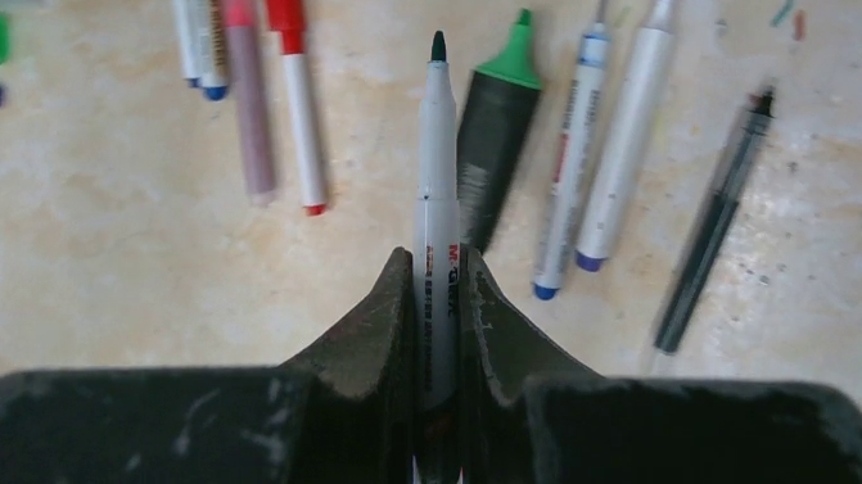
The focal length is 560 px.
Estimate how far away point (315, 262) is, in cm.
26.1
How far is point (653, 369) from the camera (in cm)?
22.3
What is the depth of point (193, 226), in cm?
27.9
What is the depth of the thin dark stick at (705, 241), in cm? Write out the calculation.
Actual span ≈ 10.6 cm
Edges: (662, 352), (765, 87)
Span in pixels = sqrt((765 - 662)^2 + (352 - 87)^2) = 284 px
Depth = focal length * actual span / span in pixels = 560 * 10.6 / 284 = 20.9 cm
